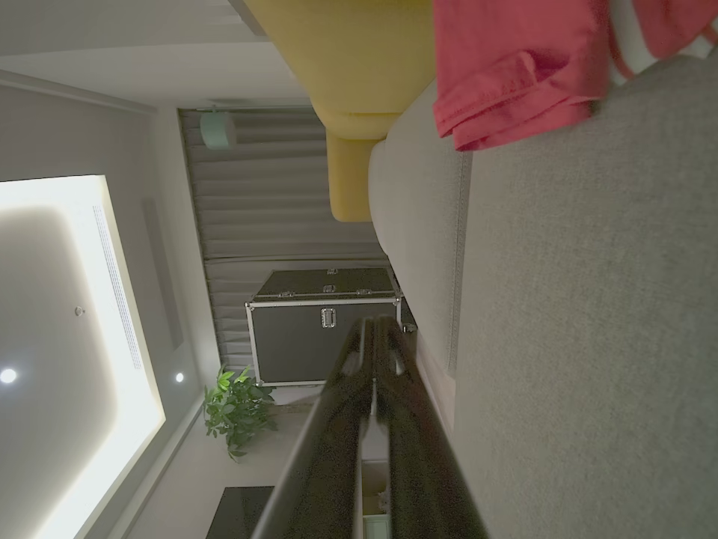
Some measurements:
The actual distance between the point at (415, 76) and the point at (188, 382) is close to 4.03 m.
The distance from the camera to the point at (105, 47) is 1.62 m.
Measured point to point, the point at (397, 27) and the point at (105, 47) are 1.68 m apart.
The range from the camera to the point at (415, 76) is 0.82 m.
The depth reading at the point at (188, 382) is 3.94 m.
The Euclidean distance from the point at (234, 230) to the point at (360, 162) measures 1.66 m.
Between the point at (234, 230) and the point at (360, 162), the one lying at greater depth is the point at (234, 230).
